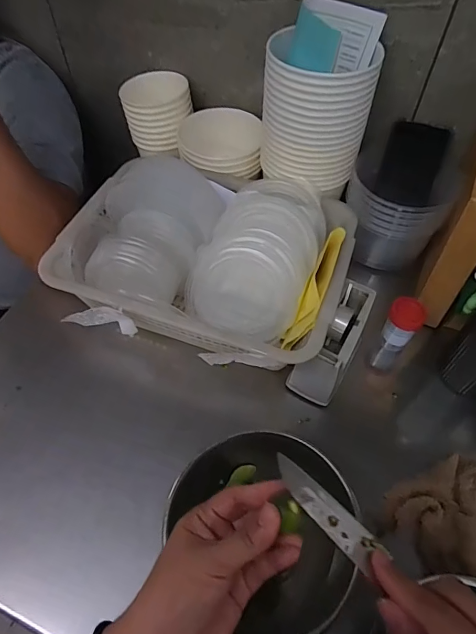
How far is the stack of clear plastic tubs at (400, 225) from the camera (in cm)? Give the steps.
Opposite edges: (379, 146), (379, 270)
True span ≈ 18.9 cm
Apparent span = 270 - 146 = 124 px
Focal length ≈ 410 px
Depth = focal length * true span / apparent span = 410 * 18.9 / 124 = 62.5 cm
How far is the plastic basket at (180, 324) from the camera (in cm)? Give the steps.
Opposite edges: (62, 230), (337, 307)
True span ≈ 37.2 cm
Apparent span = sqrt((337 - 62)^2 + (307 - 230)^2) = 286 px
Depth = focal length * true span / apparent span = 410 * 37.2 / 286 = 53.3 cm
